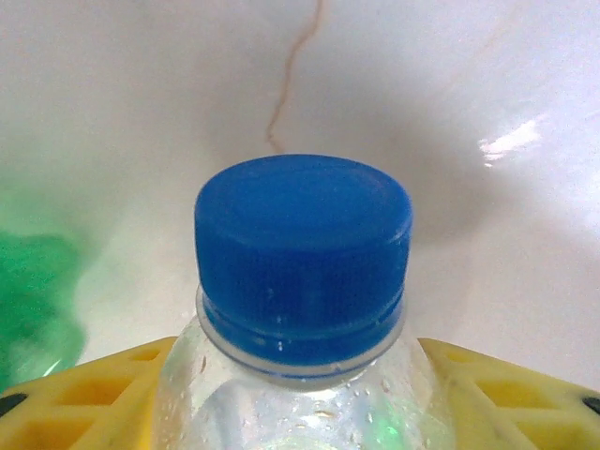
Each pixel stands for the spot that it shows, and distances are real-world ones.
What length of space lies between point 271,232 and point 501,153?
6.2cm

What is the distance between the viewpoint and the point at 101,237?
4.56 inches

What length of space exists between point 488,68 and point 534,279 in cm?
6.5

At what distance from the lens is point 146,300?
5.14 inches

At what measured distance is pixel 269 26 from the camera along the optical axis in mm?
78

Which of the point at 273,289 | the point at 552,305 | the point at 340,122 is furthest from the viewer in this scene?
the point at 552,305

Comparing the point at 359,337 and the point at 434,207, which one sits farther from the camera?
the point at 434,207

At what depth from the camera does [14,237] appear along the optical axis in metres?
0.119

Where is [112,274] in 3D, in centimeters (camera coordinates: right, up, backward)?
(-6.3, -1.7, -12.5)

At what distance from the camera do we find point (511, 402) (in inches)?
2.85

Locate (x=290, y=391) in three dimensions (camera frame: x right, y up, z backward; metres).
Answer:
(-0.001, -0.029, -0.065)

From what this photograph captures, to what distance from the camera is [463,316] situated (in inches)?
4.71

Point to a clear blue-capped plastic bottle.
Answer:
(302,244)

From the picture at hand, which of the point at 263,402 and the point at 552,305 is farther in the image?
the point at 552,305

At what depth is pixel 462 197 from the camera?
0.096m

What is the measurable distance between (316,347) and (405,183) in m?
0.051

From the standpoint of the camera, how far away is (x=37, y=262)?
0.122 meters

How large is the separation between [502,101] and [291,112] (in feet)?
0.156
